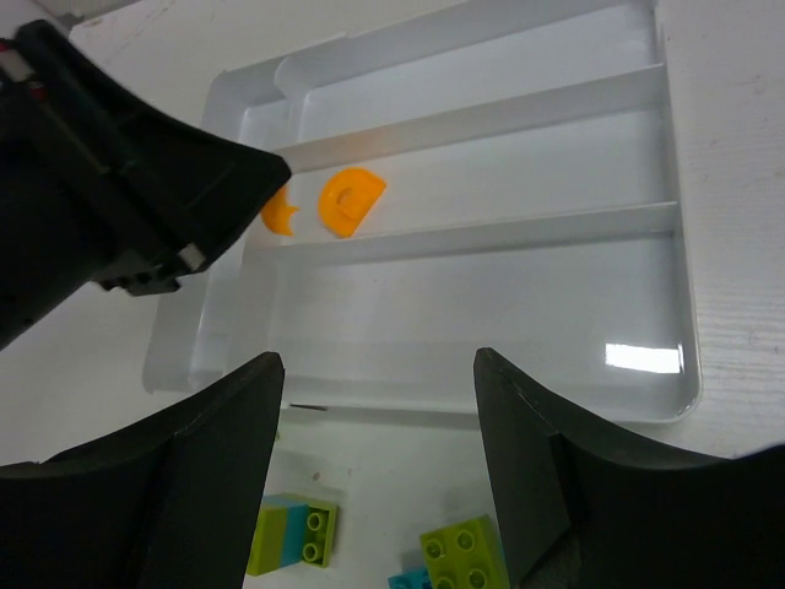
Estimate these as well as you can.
The camera depth at the lime-and-teal brick @ <296, 534> is 0.270 meters.
The lateral correction needed for the lime-and-teal brick @ <296, 534> is to the left.
The lime brick @ <465, 556> lies roughly 0.124 meters from the fingertips.
